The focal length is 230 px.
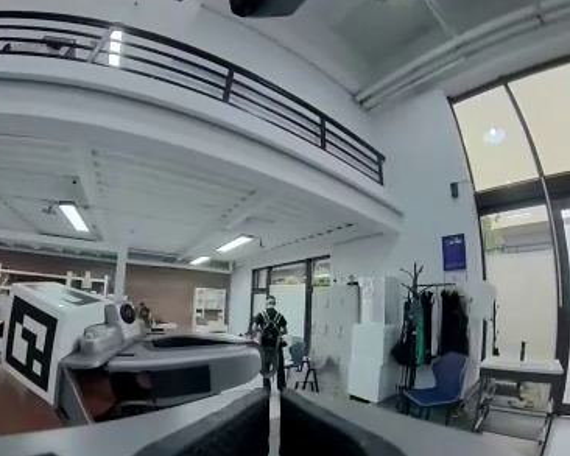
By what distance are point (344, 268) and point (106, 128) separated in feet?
11.938

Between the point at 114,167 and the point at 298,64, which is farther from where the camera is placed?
the point at 298,64

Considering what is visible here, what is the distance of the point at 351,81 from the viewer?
3723 mm

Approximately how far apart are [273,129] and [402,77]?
2722mm

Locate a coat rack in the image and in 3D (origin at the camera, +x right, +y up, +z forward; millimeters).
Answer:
(418, 326), at (1475, -1020, 2215)

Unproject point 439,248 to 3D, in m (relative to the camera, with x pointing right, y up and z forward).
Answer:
(1.999, -0.194, 2.729)

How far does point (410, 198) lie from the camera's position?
323.4cm

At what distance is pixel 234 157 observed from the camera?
6.232 ft

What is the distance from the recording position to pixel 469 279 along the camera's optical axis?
234.0cm

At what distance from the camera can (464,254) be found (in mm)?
2458

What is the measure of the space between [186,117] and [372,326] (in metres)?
3.034

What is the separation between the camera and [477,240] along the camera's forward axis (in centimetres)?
242.1

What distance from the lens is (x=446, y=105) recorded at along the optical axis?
307.6 cm

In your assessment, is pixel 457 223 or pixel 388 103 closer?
pixel 457 223

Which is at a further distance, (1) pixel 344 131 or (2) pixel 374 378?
(1) pixel 344 131

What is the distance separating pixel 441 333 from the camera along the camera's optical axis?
213.6 cm

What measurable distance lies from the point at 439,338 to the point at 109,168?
13.447 feet

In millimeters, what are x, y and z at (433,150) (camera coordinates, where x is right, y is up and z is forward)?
(2122, 1193, 3104)
